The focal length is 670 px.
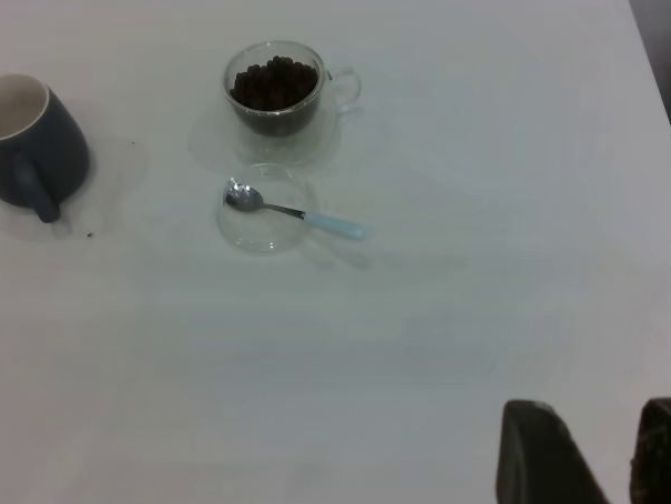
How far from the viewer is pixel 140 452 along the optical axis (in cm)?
47.2

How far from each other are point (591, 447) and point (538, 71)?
1.180 feet

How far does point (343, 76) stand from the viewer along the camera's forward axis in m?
0.663

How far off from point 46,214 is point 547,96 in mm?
454

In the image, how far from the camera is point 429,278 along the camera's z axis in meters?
0.537

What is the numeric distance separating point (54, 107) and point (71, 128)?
0.098 ft

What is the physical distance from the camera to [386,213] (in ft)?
1.882

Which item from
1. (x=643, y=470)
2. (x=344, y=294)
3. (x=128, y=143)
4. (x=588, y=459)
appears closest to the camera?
(x=643, y=470)

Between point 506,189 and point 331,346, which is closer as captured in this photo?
point 331,346

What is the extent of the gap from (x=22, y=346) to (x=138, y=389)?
0.102m

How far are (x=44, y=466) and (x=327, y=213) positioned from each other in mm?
289

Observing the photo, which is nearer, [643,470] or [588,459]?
[643,470]

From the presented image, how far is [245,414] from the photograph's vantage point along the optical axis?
0.484 metres

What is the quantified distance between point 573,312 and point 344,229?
0.187 meters

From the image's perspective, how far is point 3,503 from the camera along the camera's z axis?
458mm

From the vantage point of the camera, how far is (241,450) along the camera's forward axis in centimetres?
47.0

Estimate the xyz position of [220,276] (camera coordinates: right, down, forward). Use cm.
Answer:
(-9.4, 2.0, 54.7)

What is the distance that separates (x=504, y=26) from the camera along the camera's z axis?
2.259 ft

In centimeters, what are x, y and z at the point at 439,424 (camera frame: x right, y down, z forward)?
(7.3, 12.1, 47.4)

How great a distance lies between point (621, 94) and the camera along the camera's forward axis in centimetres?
63.1

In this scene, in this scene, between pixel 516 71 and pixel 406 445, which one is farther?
pixel 516 71

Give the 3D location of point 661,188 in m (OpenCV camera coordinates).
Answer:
(0.271, -0.053, 0.573)

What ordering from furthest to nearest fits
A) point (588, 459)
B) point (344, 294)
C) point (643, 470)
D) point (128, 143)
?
point (128, 143) > point (344, 294) > point (588, 459) > point (643, 470)
